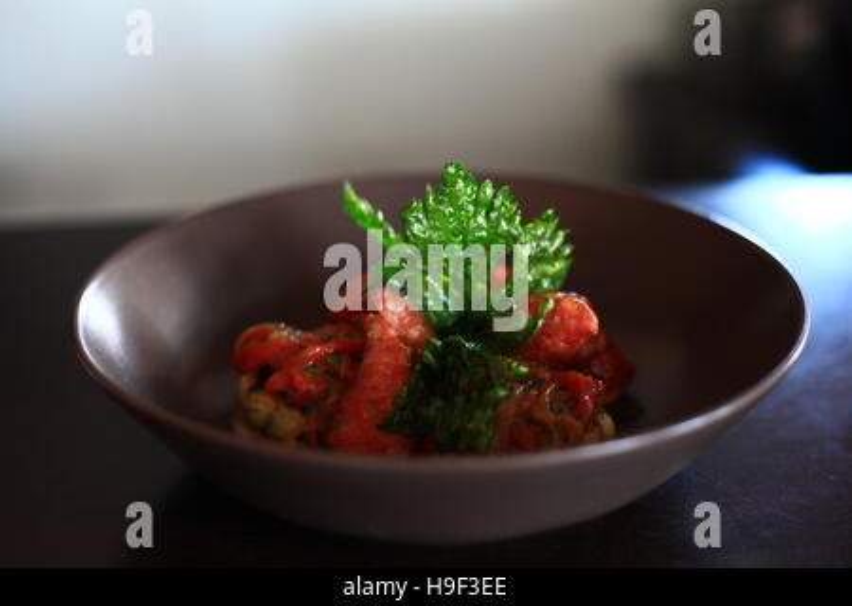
Query: From end to end, how long is the food in bowl? A rough figure will do.
Result: 10 cm
